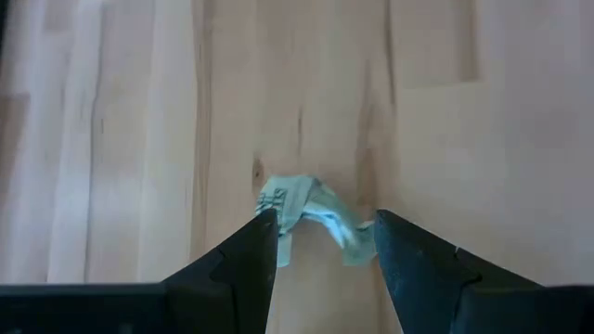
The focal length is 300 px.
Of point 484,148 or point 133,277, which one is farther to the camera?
point 133,277

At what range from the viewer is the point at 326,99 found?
18.2 centimetres

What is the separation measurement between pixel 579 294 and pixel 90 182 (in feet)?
0.910

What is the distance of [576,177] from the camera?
13.9 centimetres

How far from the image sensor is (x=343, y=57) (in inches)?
7.18

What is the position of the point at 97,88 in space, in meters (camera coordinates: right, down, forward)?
(-0.165, -0.066, 0.243)

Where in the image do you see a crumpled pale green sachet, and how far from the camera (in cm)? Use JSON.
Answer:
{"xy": [311, 215], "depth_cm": 16.5}

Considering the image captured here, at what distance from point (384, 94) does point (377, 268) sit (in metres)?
0.097

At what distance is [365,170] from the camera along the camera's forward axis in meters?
0.169

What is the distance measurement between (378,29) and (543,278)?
0.508 ft

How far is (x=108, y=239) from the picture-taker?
0.717 feet

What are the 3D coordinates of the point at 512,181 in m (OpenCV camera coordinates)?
(0.105, 0.006, 0.146)

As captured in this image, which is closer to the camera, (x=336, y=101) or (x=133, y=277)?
(x=336, y=101)

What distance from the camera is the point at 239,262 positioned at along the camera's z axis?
0.222ft

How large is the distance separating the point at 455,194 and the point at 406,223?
0.076 metres

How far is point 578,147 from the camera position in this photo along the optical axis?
0.140 meters

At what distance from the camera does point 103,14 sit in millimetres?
254

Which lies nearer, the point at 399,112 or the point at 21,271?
the point at 399,112
